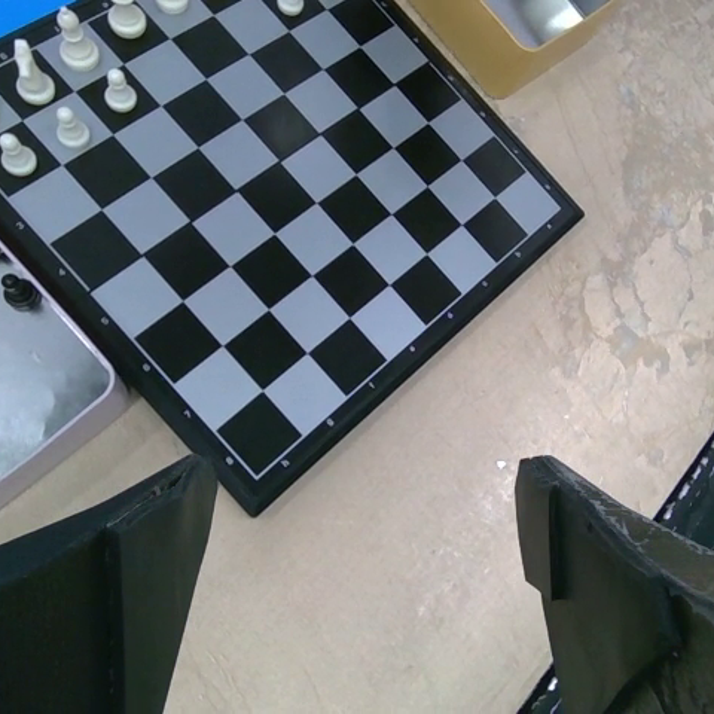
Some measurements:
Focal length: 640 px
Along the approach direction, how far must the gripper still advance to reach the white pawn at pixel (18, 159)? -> 0.213 meters.
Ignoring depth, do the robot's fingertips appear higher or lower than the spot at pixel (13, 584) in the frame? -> Higher.
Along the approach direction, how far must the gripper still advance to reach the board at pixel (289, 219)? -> 0.223 meters.
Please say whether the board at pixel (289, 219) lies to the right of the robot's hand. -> No.
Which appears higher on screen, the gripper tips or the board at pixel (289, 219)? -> The board at pixel (289, 219).
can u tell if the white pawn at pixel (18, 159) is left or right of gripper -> Left.
